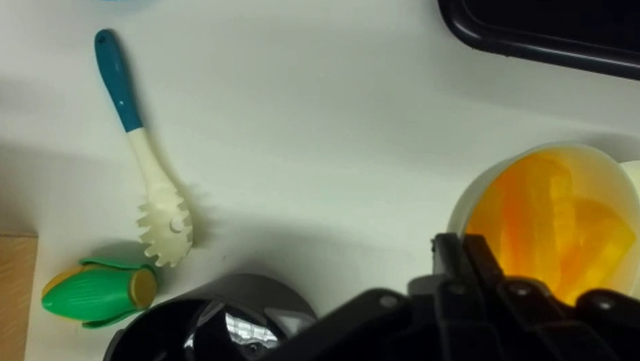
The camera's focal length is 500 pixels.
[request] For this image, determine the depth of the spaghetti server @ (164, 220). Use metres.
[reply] around 0.344m
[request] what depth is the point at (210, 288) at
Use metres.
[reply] around 0.293m
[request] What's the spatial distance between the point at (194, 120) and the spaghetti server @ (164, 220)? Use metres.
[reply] around 0.070m
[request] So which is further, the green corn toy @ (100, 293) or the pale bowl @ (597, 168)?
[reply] the green corn toy
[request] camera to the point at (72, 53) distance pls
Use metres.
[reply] around 0.367m
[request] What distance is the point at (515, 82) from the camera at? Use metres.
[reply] around 0.307m
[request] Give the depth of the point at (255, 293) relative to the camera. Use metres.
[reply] around 0.293m
